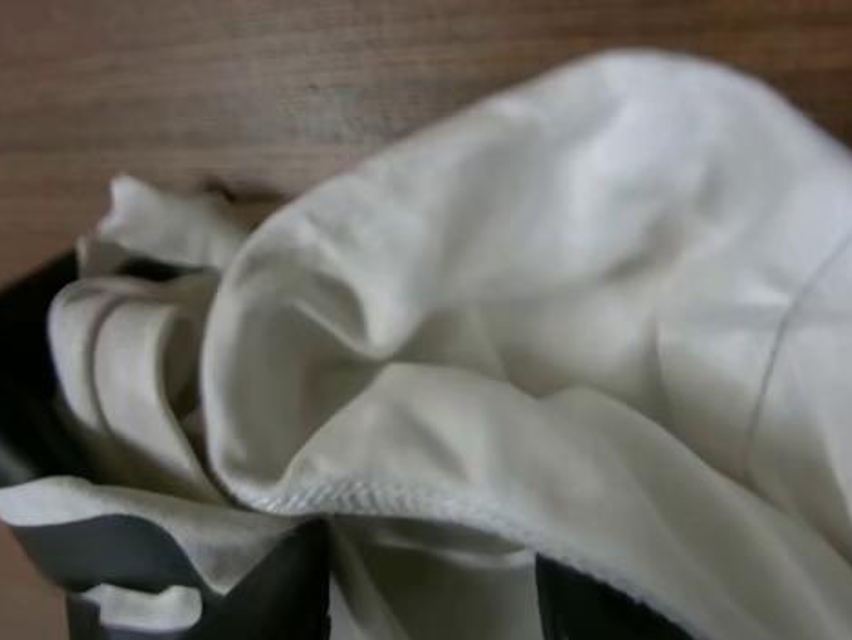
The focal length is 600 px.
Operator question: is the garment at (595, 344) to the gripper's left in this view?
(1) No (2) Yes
1

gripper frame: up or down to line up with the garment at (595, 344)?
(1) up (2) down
1

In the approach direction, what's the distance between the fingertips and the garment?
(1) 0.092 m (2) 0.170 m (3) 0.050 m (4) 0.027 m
4

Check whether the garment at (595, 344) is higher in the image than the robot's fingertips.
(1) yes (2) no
1

